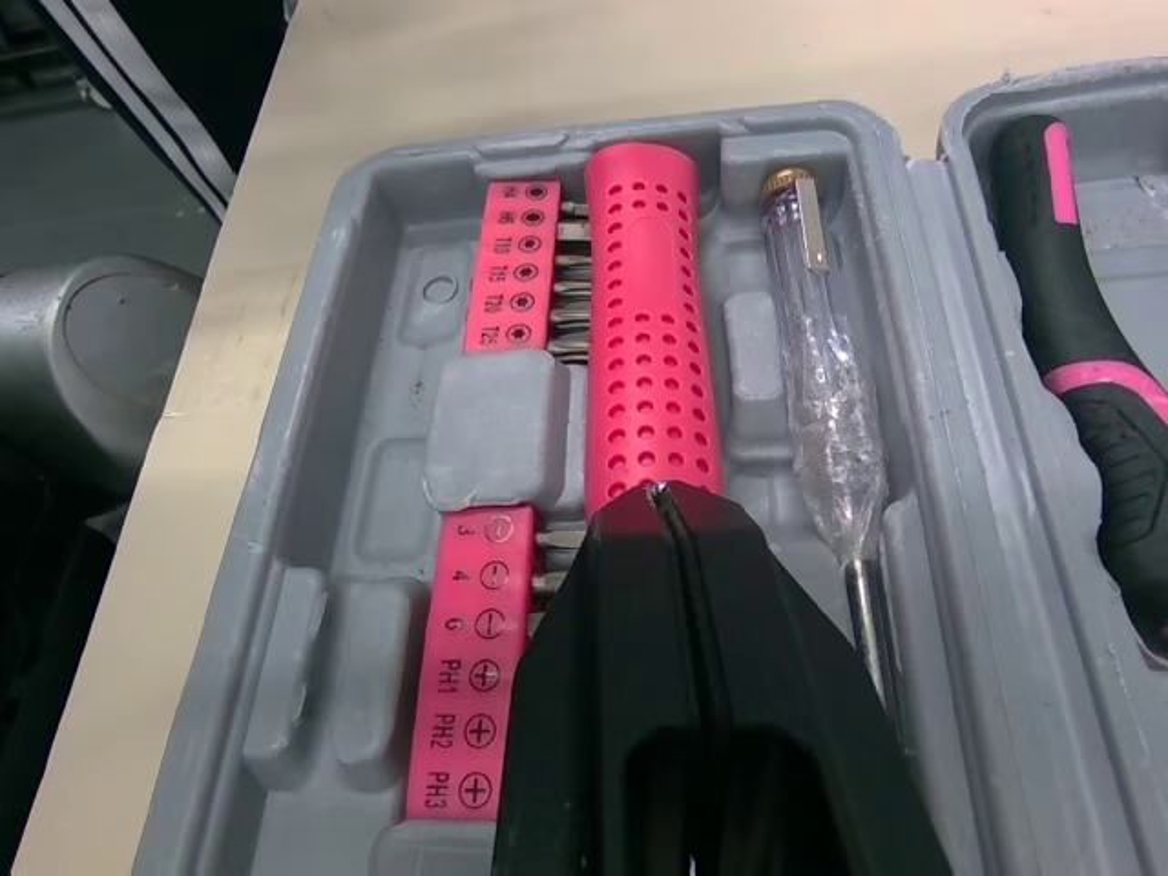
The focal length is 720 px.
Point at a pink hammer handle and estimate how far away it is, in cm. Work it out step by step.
Pixel: (648, 345)
Edge pixels: (590, 330), (703, 330)
Size in the image = 703 − 590 = 113 px
True size ≈ 2.1 cm
Distance from the camera = focal length × true size ÷ size in the image = 720 × 2.1 ÷ 113 = 13.4 cm
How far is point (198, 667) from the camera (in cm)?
11.5
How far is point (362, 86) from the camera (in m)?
0.221
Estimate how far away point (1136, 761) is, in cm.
9.2
